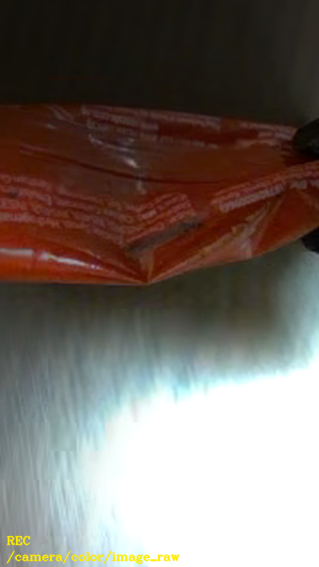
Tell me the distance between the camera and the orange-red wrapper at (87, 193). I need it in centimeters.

approximately 7.7 centimetres

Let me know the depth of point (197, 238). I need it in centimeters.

approximately 8.0 centimetres

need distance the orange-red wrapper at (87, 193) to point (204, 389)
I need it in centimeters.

approximately 4.0 centimetres

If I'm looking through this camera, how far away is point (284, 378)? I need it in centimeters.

approximately 10.2 centimetres

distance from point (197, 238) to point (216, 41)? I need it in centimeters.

approximately 3.9 centimetres

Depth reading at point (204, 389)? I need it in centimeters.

approximately 9.8 centimetres

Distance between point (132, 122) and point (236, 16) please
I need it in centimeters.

approximately 3.3 centimetres

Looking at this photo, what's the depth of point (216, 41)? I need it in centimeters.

approximately 9.6 centimetres

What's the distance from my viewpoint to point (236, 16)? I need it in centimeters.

approximately 9.7 centimetres

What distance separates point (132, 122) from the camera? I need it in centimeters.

approximately 8.2 centimetres

